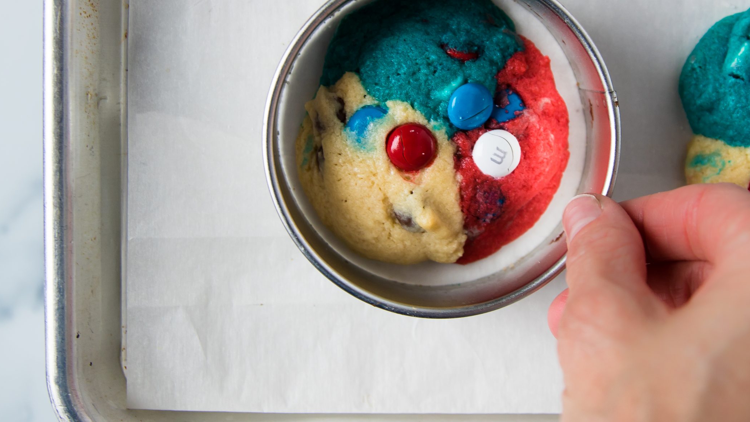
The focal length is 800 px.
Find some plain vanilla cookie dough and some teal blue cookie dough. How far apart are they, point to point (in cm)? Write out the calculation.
Plain vanilla cookie dough: at (378, 183), depth: about 21.2 cm
Teal blue cookie dough: at (420, 47), depth: about 21.1 cm
Difference across the image: about 3.8 cm
Depth difference = 21.2 - 21.1 = 0.1 cm
Total distance = sqrt(difference across the image^2 + depth difference^2) = sqrt(3.8^2 + 0.1^2) = 3.8 cm
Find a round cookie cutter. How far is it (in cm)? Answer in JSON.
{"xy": [307, 81], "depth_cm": 21.6}
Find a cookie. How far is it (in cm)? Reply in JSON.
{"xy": [431, 131], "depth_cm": 21.1}
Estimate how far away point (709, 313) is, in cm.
14.4
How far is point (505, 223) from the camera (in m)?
0.222
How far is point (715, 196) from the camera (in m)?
0.167
